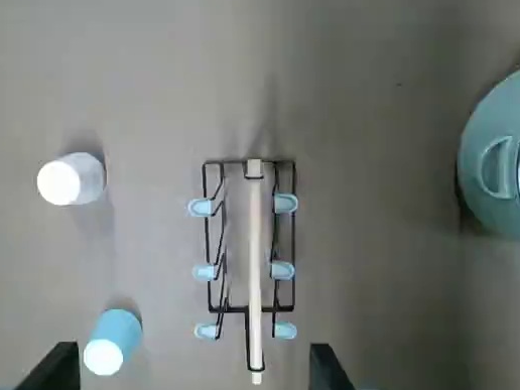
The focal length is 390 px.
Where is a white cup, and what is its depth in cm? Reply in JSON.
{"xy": [71, 180], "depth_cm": 49.6}
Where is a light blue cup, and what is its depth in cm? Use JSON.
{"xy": [116, 338], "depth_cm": 54.1}
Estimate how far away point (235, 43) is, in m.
0.540
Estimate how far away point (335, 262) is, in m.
0.590
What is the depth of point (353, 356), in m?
0.614
